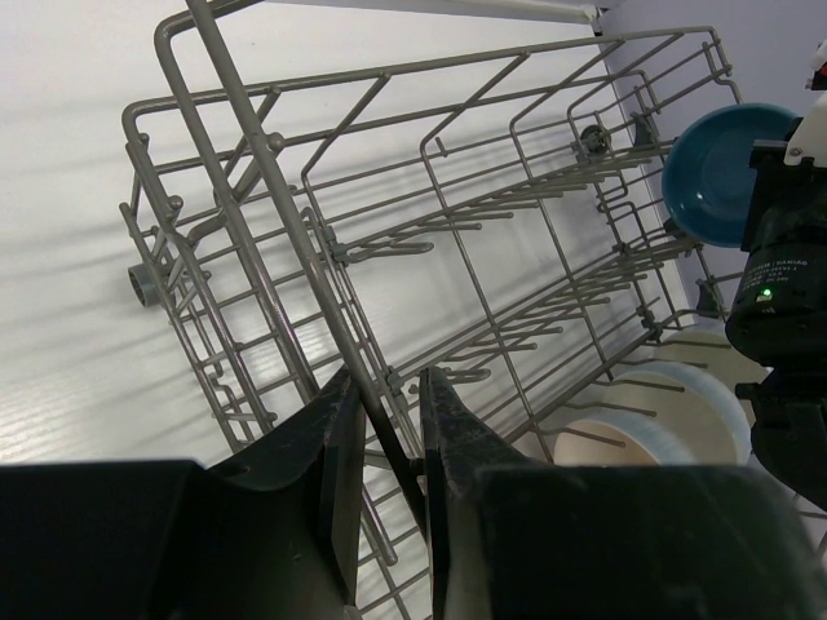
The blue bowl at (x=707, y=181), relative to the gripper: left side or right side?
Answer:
right
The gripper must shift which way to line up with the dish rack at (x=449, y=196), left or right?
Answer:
right
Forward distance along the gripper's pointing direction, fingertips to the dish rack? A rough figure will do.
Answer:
11 inches
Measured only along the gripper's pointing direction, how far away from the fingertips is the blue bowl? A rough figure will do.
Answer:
11 inches
